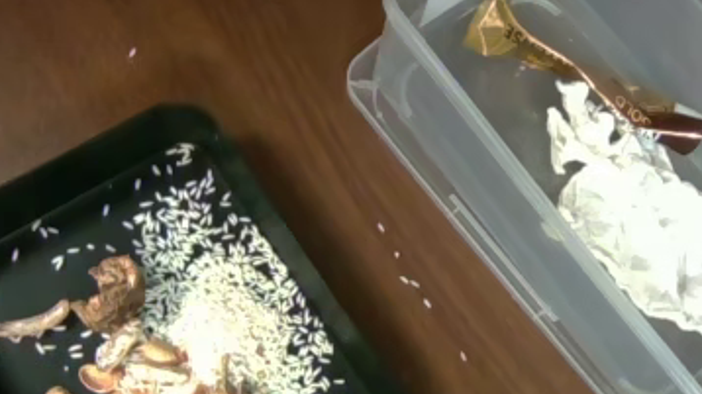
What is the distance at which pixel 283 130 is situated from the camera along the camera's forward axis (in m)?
0.409

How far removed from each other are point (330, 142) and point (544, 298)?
16.8 cm

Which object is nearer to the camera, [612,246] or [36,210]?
[36,210]

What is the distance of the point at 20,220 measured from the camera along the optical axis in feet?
1.192

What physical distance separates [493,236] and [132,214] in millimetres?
216

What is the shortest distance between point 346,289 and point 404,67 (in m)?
0.135

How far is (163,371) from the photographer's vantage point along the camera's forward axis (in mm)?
351

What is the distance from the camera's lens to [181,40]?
417 mm

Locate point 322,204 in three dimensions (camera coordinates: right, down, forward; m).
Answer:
(-0.016, 0.005, 0.398)

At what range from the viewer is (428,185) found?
1.340 ft

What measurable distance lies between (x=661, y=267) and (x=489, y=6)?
20.4cm

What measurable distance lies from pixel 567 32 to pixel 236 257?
28.2cm

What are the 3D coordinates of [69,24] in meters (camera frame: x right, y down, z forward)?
(-0.170, -0.105, 0.410)

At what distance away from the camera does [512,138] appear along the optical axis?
42.4 centimetres

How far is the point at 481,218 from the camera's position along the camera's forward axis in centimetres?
39.9

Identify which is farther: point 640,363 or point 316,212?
point 316,212

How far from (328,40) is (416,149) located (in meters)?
0.095

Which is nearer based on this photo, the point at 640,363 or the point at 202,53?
the point at 640,363

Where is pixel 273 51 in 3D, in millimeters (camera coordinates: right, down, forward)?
(-49, -93, 423)

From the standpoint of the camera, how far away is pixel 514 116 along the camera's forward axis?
42.8cm

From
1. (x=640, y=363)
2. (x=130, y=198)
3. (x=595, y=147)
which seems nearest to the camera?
(x=640, y=363)

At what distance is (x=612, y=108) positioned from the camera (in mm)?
400

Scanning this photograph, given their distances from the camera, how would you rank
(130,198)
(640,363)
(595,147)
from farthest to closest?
(595,147) > (130,198) > (640,363)
